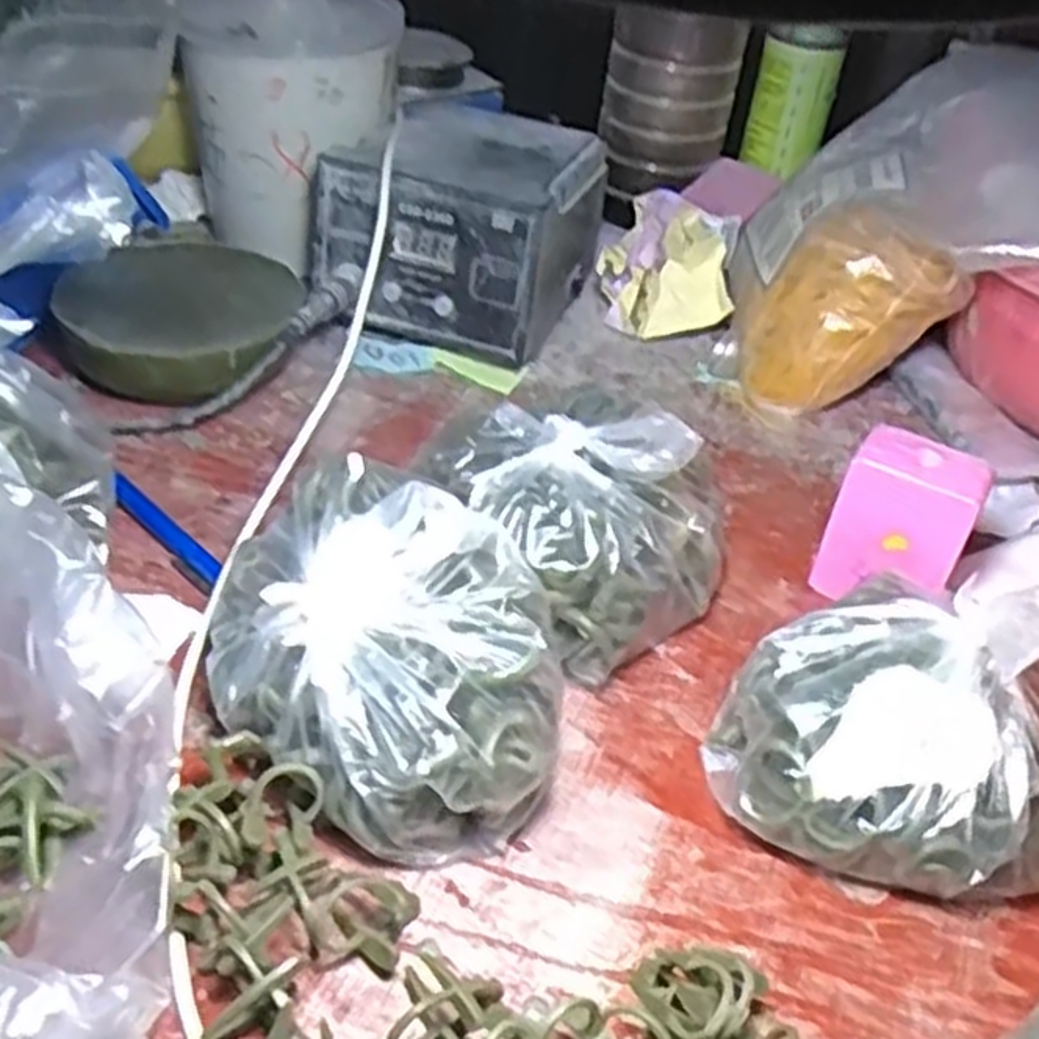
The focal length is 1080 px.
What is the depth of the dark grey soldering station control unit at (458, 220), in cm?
56.7
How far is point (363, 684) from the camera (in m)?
0.30
